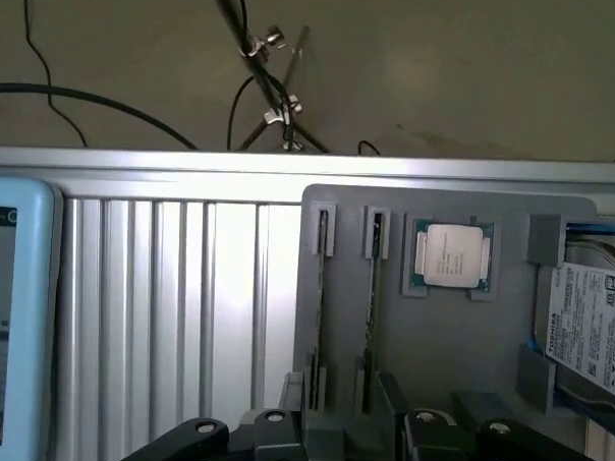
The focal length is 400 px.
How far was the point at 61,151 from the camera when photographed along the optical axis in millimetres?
302

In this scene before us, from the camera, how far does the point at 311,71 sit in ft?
3.789

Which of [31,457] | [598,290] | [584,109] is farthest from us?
[584,109]

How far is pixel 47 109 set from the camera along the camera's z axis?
3.915 feet

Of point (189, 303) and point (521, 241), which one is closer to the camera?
point (521, 241)

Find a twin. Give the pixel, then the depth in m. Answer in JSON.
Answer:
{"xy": [320, 302], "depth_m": 0.270}

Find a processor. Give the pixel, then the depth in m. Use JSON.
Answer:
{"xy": [452, 254], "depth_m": 0.271}

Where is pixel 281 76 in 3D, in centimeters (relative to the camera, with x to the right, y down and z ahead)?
(-7.5, -44.5, 116.2)

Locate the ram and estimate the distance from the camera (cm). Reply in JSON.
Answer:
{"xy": [375, 302], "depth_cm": 28.3}

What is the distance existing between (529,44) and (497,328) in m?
1.159

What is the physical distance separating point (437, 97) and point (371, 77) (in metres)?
0.197

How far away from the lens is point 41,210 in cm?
27.0

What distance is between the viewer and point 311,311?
0.945 feet

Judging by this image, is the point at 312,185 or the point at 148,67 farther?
the point at 148,67

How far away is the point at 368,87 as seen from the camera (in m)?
1.152

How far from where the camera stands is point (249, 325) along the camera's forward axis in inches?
11.83

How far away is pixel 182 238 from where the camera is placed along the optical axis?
0.303m

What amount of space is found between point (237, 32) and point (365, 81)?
80.5cm

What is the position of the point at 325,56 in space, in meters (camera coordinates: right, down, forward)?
(0.051, -0.501, 1.154)

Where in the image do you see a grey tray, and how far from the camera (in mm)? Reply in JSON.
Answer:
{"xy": [491, 205], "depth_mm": 282}

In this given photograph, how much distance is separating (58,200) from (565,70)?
1.322 metres
